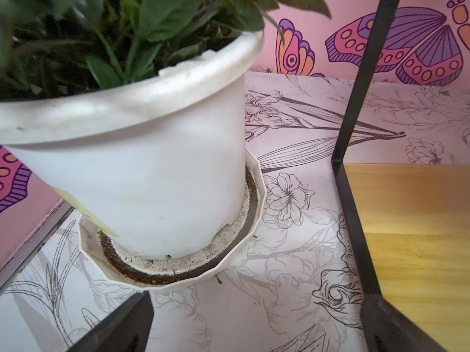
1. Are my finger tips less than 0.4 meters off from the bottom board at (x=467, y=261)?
Yes.
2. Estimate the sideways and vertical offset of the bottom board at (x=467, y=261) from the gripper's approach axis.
158 millimeters right, then 39 millimeters down.
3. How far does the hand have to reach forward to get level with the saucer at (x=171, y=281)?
57 millimeters.
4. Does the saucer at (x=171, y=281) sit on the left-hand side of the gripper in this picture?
Yes.
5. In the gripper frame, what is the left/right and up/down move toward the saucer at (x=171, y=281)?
66 millimeters left, then 53 millimeters down.
